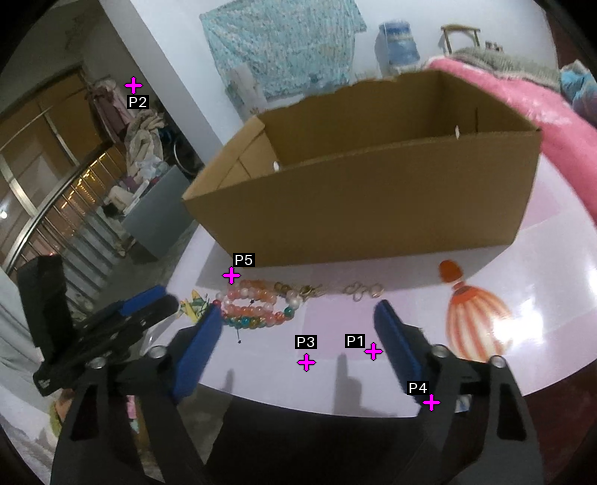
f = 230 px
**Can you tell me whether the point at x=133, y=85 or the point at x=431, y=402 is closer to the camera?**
The point at x=431, y=402

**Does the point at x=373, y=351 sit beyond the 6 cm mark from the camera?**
Yes

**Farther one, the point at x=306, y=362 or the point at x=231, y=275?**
The point at x=231, y=275

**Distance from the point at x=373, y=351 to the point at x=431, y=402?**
About 11.6 cm

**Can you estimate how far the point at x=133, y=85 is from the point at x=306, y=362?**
About 280.8 cm

